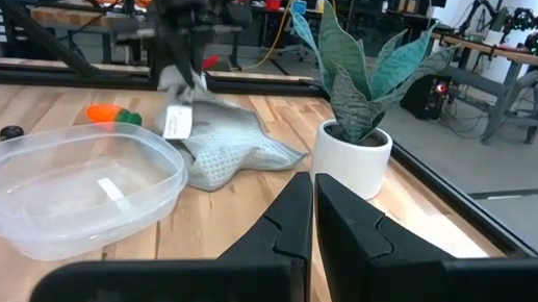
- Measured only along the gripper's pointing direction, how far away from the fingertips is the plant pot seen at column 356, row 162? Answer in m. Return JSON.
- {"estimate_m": 0.278}
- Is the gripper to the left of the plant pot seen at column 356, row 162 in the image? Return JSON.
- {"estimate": true}
